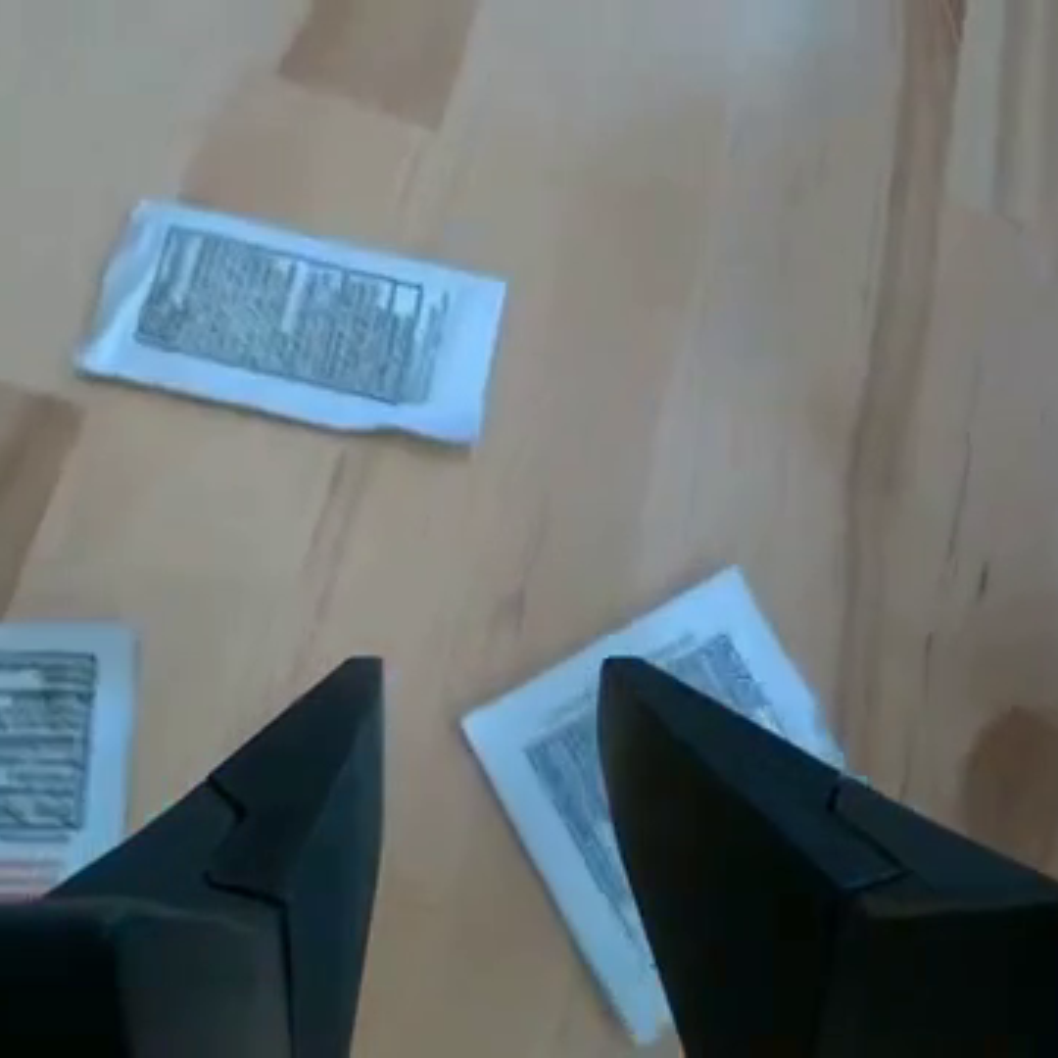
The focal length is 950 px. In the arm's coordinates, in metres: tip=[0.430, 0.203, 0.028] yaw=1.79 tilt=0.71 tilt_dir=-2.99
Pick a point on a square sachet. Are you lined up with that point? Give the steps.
Square sachet: pixel (568, 771)
Spot straight below the gripper: (473, 735)
Offset right in the picture ≈ 0.014 m
Offset up in the picture ≈ -0.004 m
Picture right, in the arm's axes = (cos(yaw), sin(yaw)) = (cos(1.79), sin(1.79)) = (-0.217, 0.976)
Picture up, in the arm's axes = (-sin(yaw), cos(yaw)) = (-0.976, -0.217)
Move = offset right · picture right + offset up · picture up = 0.014 · (-0.217, 0.976) + (-0.004) · (-0.976, -0.217) = (0.001, 0.015) m
Goal = tip + move = (0.430, 0.203) + (0.001, 0.015) = (0.431, 0.218) m
Distance to move = √(0.001² + 0.015²) = 0.015 m
Lined up (within 0.02 m)? 0.015 < 0.02, so yes
